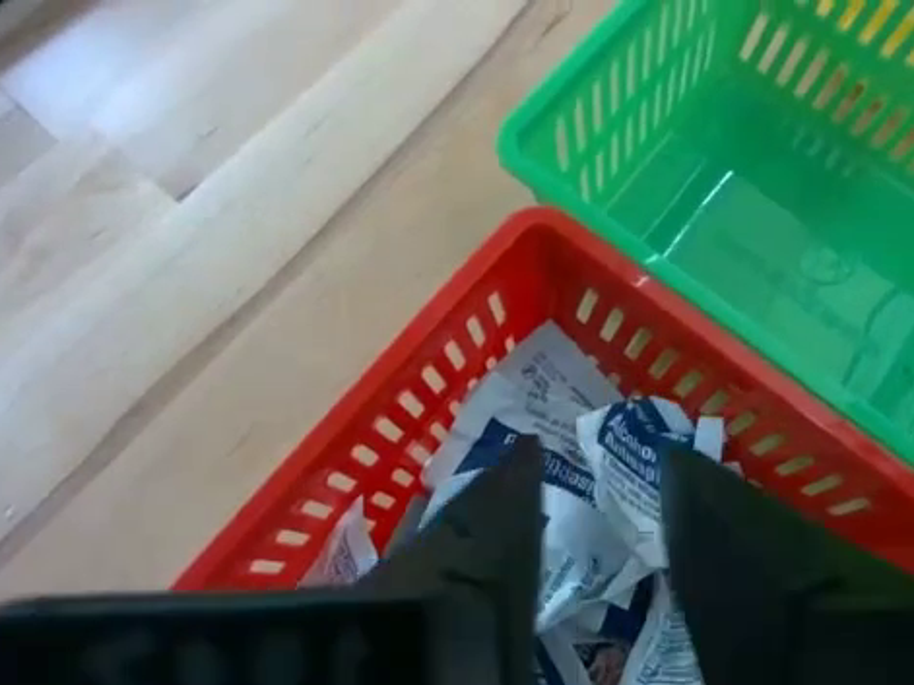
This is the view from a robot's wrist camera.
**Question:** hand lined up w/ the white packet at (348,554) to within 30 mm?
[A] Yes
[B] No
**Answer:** [B]

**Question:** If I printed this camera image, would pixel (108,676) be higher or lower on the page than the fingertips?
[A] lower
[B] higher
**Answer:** [A]

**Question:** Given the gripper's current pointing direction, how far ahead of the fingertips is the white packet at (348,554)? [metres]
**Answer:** 0.016 m

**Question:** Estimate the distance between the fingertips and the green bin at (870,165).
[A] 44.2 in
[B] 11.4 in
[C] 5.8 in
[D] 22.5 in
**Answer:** [C]

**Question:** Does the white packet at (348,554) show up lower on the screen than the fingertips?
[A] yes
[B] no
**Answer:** [A]

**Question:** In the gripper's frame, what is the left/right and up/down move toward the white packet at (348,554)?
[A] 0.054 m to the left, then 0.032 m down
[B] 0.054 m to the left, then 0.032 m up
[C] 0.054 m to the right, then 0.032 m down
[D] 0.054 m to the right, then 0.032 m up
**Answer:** [A]

